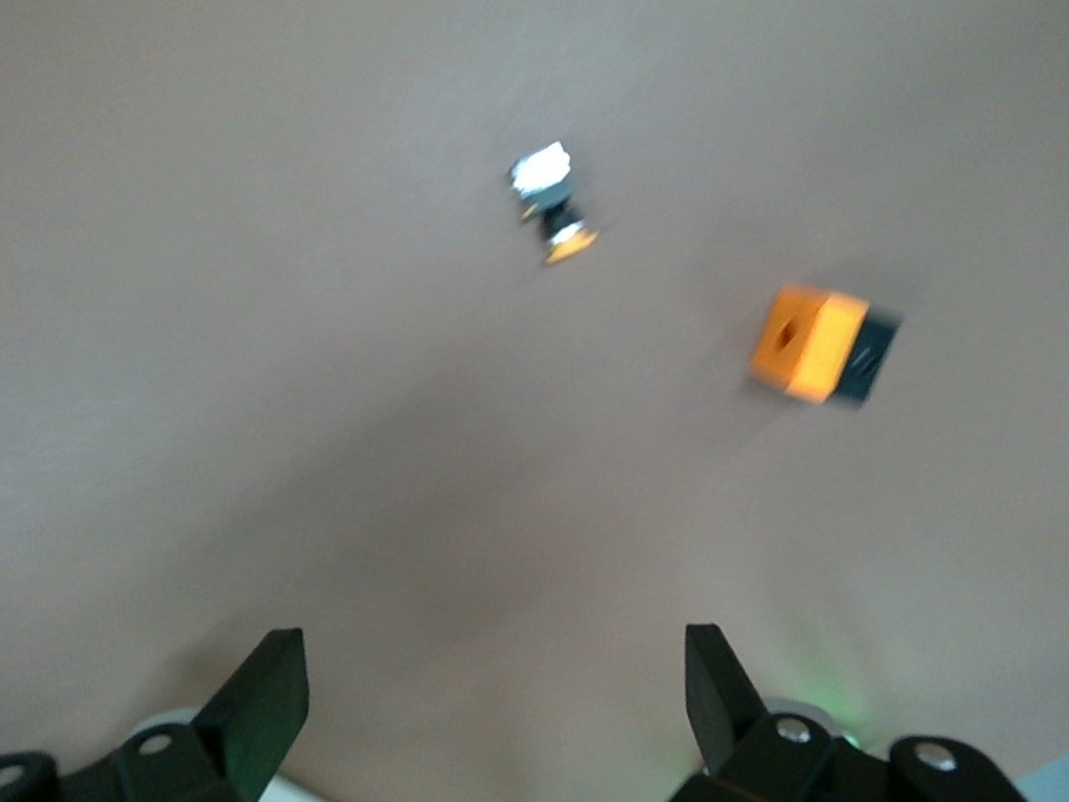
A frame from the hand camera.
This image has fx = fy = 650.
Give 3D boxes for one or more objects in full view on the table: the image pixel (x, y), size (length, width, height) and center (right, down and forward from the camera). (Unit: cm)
orange and black block: [815, 345], [8.0, 6.8, 7.5], [22.4, -4.6, 51.2] cm

